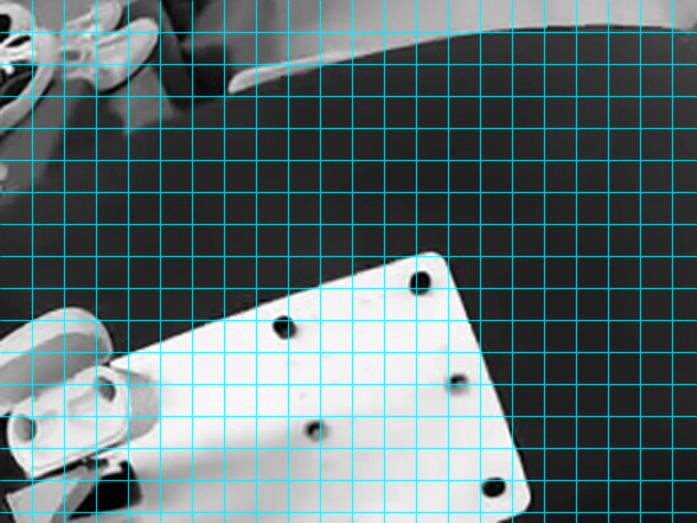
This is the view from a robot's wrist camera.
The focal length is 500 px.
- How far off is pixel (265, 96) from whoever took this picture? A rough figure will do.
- Roughly 15 in
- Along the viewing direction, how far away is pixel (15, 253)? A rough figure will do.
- Roughly 13 in
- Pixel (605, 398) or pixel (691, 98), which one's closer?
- Pixel (605, 398)
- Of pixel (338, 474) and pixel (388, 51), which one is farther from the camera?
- Pixel (388, 51)
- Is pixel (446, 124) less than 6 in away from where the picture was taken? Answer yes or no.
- No
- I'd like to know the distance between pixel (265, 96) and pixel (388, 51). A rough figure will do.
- Roughly 4 in
